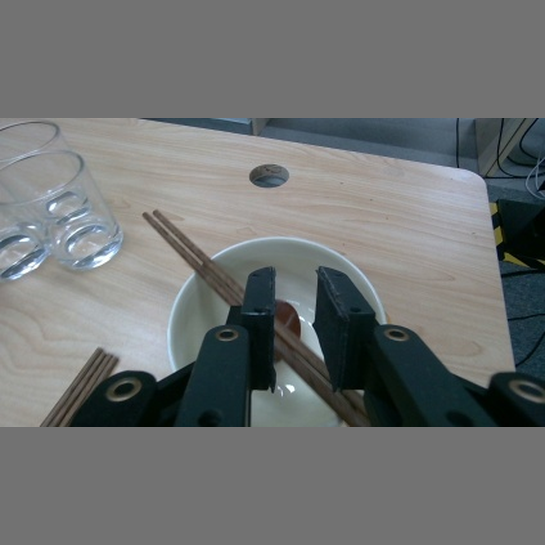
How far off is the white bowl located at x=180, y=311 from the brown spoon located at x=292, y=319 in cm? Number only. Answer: 7.9
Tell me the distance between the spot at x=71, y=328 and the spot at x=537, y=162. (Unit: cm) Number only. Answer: 186.1
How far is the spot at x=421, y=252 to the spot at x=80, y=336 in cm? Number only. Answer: 31.1
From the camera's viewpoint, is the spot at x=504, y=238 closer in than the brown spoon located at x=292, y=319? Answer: No.
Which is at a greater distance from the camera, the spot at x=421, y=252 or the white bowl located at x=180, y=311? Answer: spot at x=421, y=252
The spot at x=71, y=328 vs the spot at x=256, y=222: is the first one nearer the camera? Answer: Yes.
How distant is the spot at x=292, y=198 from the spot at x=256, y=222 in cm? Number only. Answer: 5.6
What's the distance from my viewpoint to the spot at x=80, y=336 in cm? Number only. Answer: 22.7
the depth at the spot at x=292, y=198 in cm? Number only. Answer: 32.0
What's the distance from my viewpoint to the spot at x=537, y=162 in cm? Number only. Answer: 130.3
